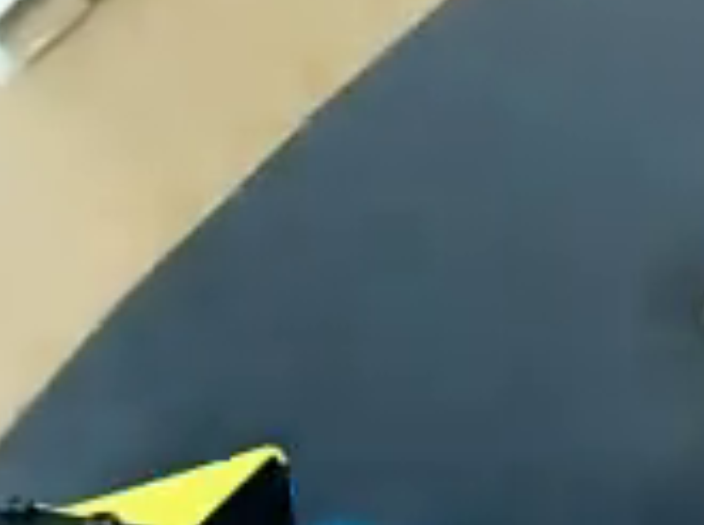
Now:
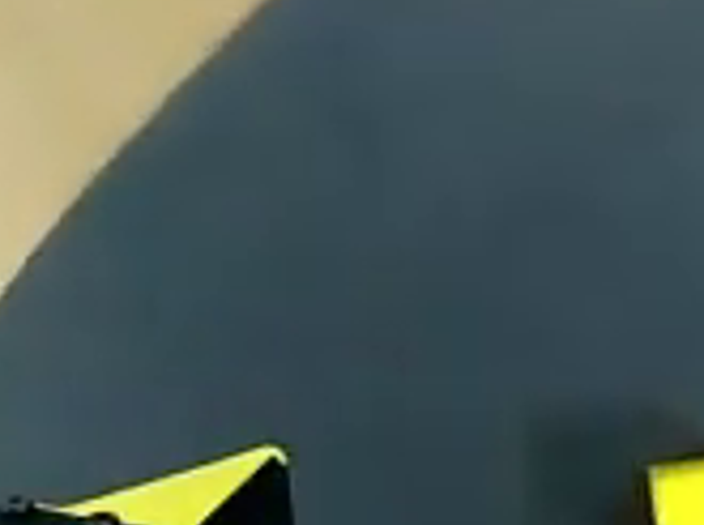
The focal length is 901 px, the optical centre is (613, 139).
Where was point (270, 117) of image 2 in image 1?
[460, 58]
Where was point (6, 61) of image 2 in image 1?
[111, 145]
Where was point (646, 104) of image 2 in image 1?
out of view
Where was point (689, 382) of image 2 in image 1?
out of view
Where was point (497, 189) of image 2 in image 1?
[619, 99]
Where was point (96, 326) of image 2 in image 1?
[320, 198]
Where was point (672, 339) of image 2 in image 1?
out of view
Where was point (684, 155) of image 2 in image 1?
out of view
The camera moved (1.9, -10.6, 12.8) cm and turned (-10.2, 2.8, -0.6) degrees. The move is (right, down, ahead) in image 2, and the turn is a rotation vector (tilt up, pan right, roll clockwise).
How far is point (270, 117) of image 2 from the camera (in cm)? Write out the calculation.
Match in image 1: (460, 58)
Lens distortion: too large to triangulate
Depth ~ 27.7 cm
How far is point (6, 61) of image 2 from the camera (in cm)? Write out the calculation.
Match in image 1: (111, 145)
Lens distortion: too large to triangulate
Depth ~ 105.4 cm
